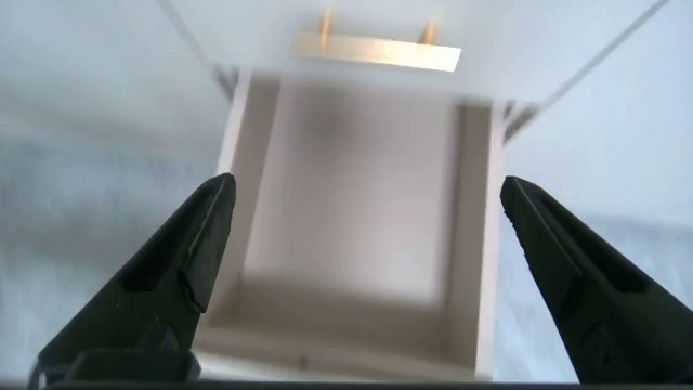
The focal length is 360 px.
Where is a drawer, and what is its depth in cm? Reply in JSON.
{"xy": [527, 41], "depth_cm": 29.9}
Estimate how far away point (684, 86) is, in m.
0.341
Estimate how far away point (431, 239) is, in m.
0.576
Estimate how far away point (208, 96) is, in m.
0.454
